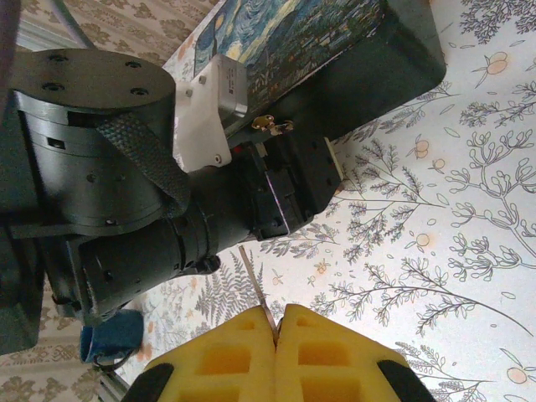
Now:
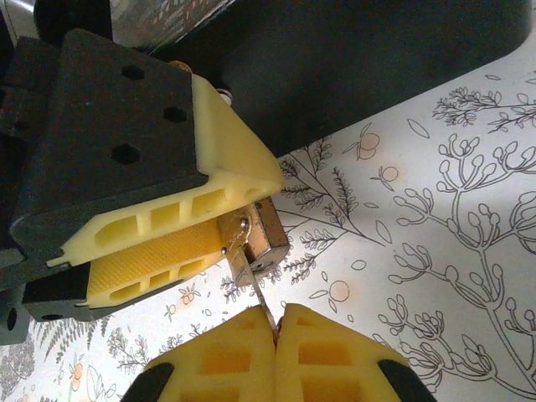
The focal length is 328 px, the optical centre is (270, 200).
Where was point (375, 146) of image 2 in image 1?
[426, 148]
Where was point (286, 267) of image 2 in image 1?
[385, 234]
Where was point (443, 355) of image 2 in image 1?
[491, 259]
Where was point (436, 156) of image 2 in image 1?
[466, 147]
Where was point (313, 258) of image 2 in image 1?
[402, 224]
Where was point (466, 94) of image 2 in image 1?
[478, 106]
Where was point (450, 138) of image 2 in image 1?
[472, 135]
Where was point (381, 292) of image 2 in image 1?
[448, 234]
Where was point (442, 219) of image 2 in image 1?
[476, 184]
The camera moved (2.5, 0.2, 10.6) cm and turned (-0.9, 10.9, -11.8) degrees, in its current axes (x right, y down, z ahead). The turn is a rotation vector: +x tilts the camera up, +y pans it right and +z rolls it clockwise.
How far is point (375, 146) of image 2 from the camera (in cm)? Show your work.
Same point in image 1: (426, 148)
Lens distortion: small
With the camera's turn undone = (426, 148) rotated by (0.9, -10.9, 11.8) degrees = (363, 171)
Parallax in y = 171 - 146 = 25 px
Pixels from centre = 171 - 200 = -29 px
Depth = (focal length * move down - pixels from centre * move ahead) / parallax = (328 * 0.2 - (-29) * 10.6) / 25 = (65.6 - (-307.4)) / 25 = 373 / 25 = 14.9 cm
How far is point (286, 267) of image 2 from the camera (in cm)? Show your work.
Same point in image 1: (385, 234)
Lens distortion: small
With the camera's turn undone = (385, 234) rotated by (0.9, -10.9, 11.8) degrees = (311, 243)
Parallax in x = 311 - 286 = 25 px
Pixels from centre = 311 - 270 = 41 px
Depth = (focal length * move right - pixels from centre * move ahead) / parallax = (328 * 2.5 - 41 * 10.6) / 25 = (820 - 434.6) / 25 = 385.4 / 25 = 15.4 cm
